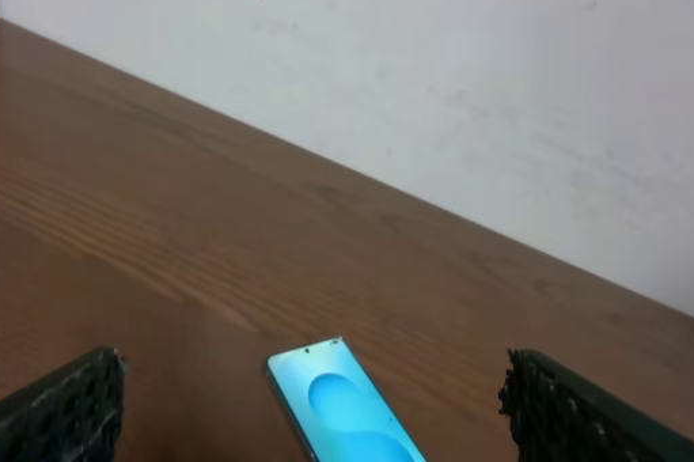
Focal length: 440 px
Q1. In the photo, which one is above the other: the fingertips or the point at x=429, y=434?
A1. the fingertips

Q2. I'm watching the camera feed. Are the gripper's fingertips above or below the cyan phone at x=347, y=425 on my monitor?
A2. above

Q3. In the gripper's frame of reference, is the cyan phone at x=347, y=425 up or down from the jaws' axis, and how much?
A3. 16.3 centimeters down

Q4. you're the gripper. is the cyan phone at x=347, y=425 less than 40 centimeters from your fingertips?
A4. yes

